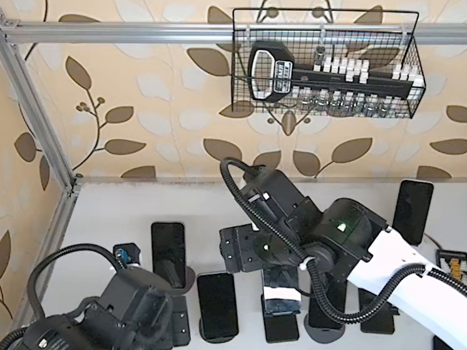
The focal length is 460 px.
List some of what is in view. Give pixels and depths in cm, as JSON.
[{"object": "far left black phone", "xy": [168, 246], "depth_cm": 97.3}]
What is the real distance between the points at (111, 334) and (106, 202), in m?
0.78
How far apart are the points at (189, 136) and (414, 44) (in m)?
0.56
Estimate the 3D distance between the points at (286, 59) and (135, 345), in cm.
57.6
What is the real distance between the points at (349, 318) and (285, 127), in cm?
77.4
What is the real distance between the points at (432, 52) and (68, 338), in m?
0.91
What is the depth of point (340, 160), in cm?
122.2
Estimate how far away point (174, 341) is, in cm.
62.3
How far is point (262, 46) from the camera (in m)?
0.82
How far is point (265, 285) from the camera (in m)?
0.90
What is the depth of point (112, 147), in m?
1.20
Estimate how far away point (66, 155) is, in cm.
122.0
